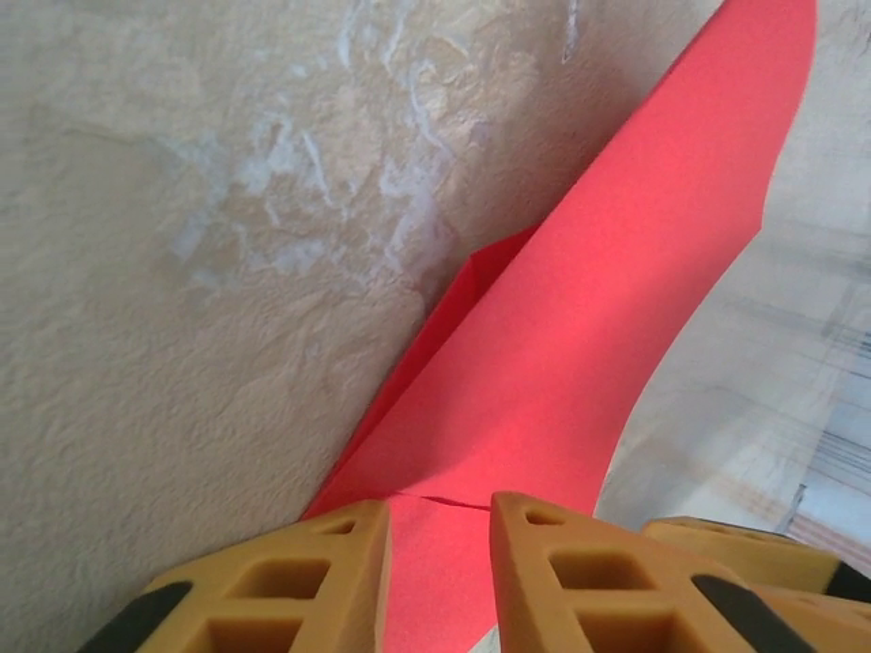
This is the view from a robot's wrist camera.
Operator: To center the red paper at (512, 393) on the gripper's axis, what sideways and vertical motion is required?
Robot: right by 1.5 centimeters, up by 1.5 centimeters
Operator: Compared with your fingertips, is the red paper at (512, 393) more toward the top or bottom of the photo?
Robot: top
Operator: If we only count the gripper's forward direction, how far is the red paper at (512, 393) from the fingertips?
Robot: 1.6 centimeters
